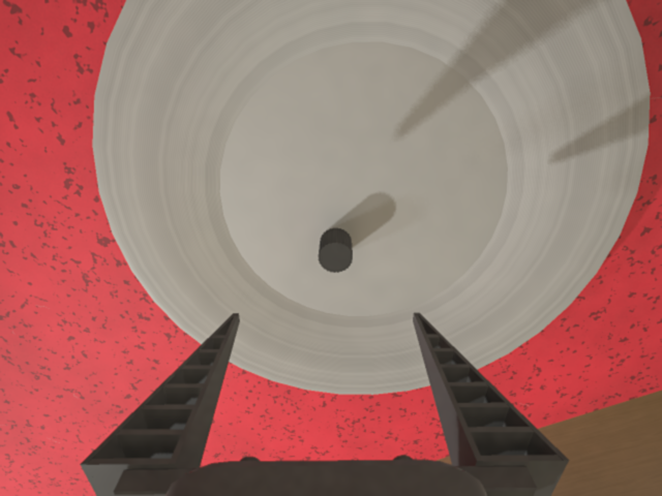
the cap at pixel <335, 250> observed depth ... 18.0 cm.
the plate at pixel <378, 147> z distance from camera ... 17.3 cm.
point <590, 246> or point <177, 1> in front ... Point <177, 1>.
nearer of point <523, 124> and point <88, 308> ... Point <523, 124>.
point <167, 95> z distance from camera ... 15.7 cm.
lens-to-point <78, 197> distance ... 19.3 cm.
